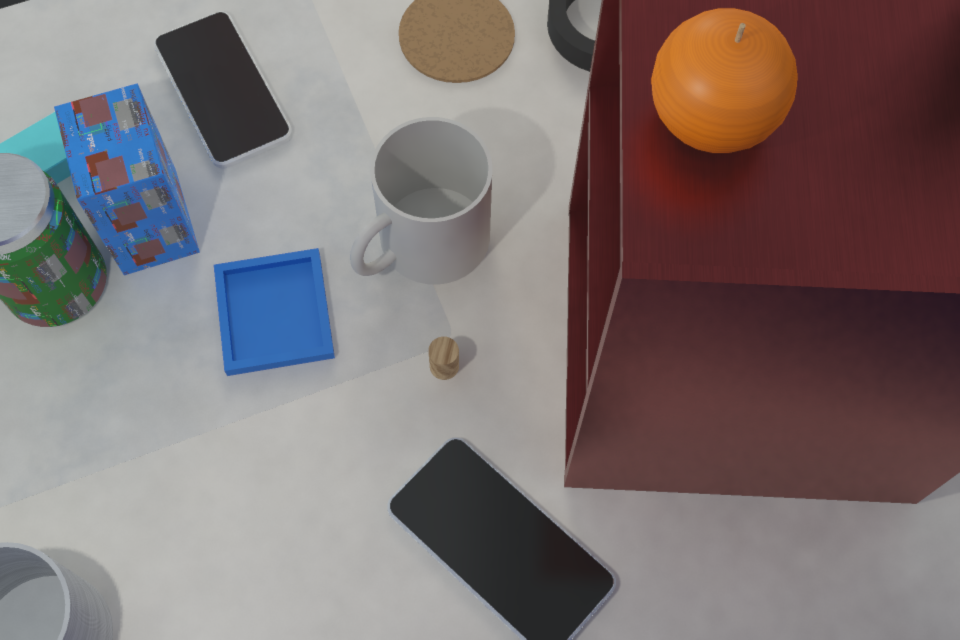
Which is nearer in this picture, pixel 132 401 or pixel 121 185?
pixel 121 185

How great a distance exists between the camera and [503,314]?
0.89m

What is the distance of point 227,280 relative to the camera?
89.6 centimetres

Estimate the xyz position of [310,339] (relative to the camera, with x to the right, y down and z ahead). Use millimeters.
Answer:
(-129, 15, 877)

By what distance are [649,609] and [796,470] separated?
0.14 m

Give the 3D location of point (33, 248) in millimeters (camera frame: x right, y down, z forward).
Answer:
(-303, -49, 782)

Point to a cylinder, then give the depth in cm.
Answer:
(443,358), 84.1 cm

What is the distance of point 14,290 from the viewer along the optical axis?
81.6 centimetres

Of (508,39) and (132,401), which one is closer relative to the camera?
(132,401)

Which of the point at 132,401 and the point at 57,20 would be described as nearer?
the point at 132,401

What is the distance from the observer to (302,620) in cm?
79.5

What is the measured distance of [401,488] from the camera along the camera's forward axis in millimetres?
825

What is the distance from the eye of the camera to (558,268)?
907 mm

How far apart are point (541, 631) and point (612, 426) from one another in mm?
172

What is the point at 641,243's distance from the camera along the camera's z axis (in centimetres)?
52.6

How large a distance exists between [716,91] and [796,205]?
0.07 meters

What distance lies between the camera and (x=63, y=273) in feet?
2.71

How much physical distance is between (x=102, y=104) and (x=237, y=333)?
19.3 centimetres

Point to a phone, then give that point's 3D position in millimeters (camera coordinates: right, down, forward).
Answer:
(501,544), at (15, 158, 809)
